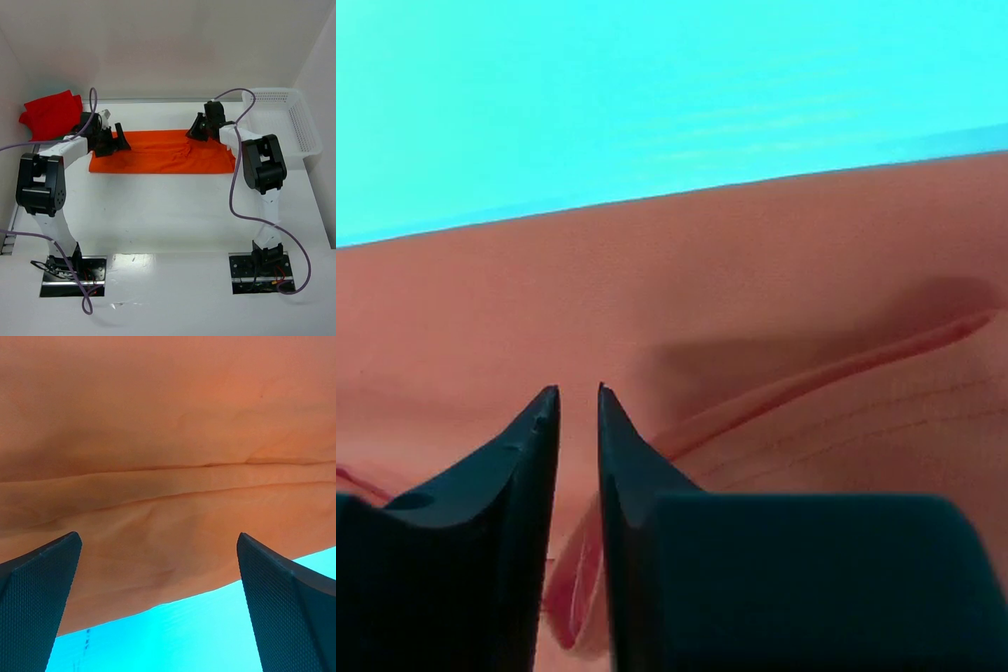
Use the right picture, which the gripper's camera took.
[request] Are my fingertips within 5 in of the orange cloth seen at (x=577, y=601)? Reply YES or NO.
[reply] YES
